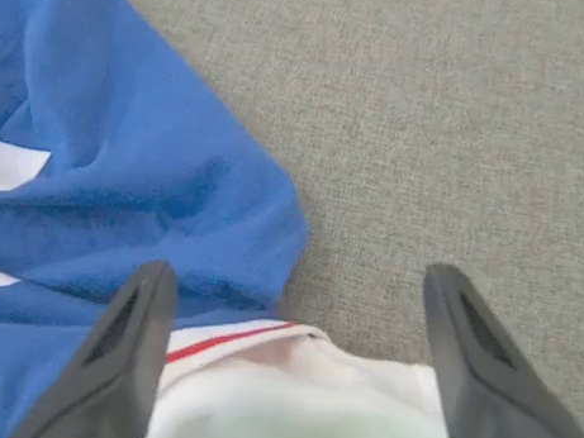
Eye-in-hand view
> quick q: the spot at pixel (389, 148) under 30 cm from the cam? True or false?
True
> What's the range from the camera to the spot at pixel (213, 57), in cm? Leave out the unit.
24.6
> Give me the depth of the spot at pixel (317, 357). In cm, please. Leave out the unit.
16.7
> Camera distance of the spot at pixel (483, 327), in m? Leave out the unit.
0.092
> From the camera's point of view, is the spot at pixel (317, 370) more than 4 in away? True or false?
True
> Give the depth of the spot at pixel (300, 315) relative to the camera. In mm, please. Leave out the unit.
191
